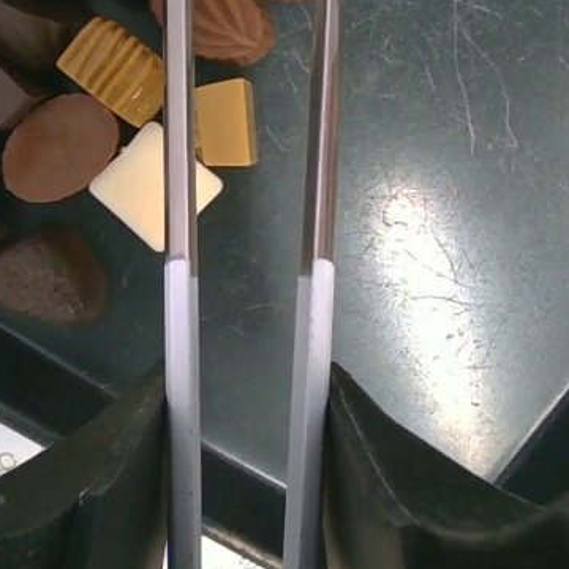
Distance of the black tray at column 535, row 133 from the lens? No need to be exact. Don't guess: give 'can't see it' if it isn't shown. Roughly 20cm
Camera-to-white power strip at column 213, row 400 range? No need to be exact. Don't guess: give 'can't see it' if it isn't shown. can't see it
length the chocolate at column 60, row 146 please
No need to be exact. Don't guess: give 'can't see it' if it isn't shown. Roughly 4cm
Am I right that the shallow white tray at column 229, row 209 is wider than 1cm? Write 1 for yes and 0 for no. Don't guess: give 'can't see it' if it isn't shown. can't see it
